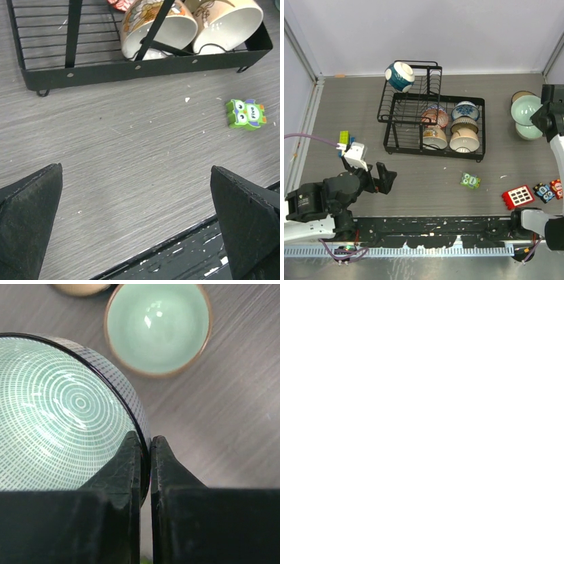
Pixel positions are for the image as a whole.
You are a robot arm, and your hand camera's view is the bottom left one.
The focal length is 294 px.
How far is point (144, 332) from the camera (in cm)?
33.4
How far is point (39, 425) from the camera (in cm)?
17.5
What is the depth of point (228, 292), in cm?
36.4
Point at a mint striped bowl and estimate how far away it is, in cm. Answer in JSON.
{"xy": [39, 412], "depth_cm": 17.3}
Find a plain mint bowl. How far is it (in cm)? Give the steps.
Location: (158, 320)
Opposite edges: (104, 321), (211, 321)
Size in pixels = 211 - 104 = 107 px
Real size: about 11.5 cm
Distance = focal length * real size / size in pixels = 294 * 11.5 / 107 = 31.6 cm
